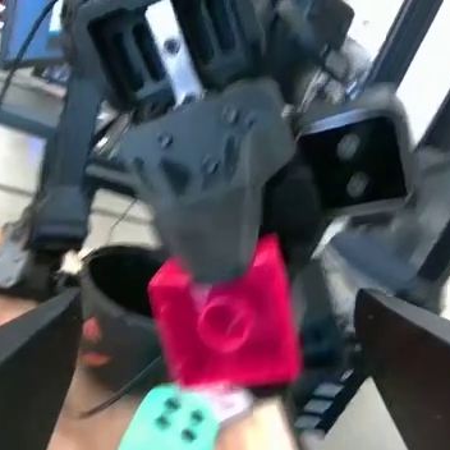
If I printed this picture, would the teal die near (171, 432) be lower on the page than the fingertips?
yes
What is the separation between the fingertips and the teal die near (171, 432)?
around 330 mm
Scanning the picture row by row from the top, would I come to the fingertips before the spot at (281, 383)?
yes
